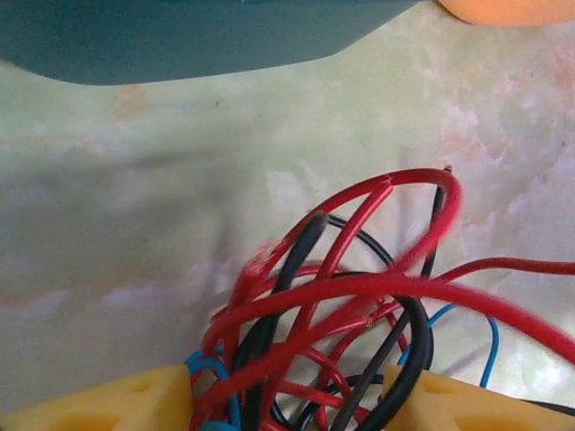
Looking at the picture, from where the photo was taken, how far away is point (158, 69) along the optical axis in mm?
110

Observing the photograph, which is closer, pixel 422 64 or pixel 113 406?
pixel 113 406

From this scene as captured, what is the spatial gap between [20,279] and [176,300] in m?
0.04

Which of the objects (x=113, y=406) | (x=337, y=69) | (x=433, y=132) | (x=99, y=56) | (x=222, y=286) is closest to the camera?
(x=113, y=406)

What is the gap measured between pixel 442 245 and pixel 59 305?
140mm

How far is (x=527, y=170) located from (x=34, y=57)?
0.699ft

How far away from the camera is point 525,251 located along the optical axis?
0.21m

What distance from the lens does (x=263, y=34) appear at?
0.334ft

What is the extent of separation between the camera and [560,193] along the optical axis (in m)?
0.23

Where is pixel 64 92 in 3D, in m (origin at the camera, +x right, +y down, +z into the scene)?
(-0.061, -0.033, 0.119)

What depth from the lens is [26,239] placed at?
109mm

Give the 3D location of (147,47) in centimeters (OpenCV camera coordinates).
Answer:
(-2.9, -3.5, 9.2)

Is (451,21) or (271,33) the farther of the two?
(451,21)

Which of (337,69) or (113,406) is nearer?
(113,406)

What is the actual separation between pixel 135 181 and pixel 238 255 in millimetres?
37

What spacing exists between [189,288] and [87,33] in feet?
0.24

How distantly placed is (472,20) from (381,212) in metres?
0.10

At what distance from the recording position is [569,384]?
20.7 centimetres

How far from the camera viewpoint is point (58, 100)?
0.12 m

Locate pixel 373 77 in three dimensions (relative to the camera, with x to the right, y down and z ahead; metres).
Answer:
(0.034, -0.055, 0.176)

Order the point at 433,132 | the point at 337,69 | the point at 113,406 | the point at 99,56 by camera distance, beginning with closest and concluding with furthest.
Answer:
the point at 113,406
the point at 99,56
the point at 337,69
the point at 433,132

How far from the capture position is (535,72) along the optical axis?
0.775 ft

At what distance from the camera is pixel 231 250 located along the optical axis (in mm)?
135
